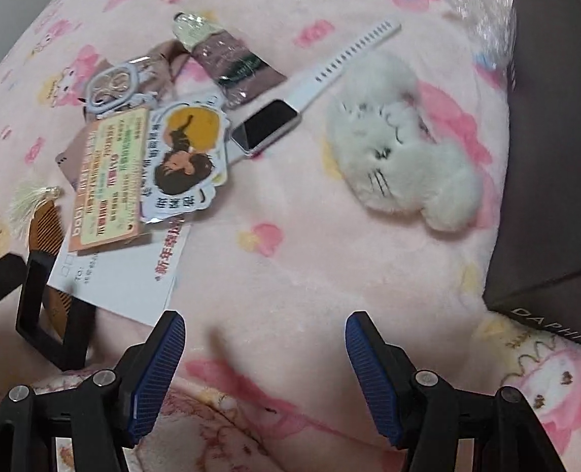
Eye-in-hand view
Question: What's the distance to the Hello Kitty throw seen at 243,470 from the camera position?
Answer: Approximately 118 millimetres.

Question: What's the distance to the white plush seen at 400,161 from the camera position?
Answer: Approximately 130 millimetres.

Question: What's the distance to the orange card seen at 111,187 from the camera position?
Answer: Approximately 173 millimetres.

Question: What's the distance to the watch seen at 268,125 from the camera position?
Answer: Approximately 185 millimetres.

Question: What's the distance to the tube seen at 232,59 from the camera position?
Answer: Approximately 206 millimetres.

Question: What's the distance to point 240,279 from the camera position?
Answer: Approximately 150 millimetres.

